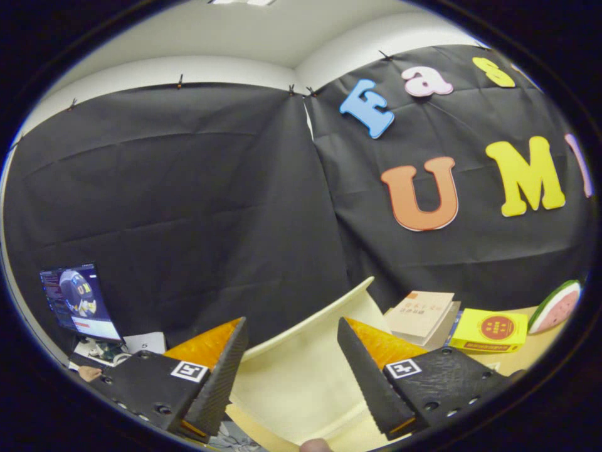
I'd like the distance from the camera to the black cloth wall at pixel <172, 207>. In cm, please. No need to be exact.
65
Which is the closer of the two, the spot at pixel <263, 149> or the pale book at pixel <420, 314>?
pale book at pixel <420, 314>
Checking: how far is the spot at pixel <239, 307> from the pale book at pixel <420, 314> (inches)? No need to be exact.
27
